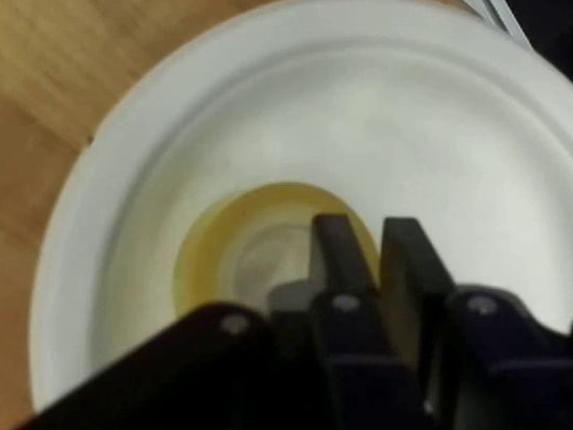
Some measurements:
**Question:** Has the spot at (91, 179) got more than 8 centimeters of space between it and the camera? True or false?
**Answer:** True

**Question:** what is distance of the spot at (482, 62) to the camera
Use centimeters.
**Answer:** About 18.2 centimeters

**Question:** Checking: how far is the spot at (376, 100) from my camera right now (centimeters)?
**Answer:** About 18.4 centimeters

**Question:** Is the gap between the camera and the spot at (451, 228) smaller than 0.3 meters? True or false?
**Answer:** True

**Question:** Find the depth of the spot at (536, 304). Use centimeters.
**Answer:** About 19.3 centimeters

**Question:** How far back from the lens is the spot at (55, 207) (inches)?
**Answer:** About 6.2 inches

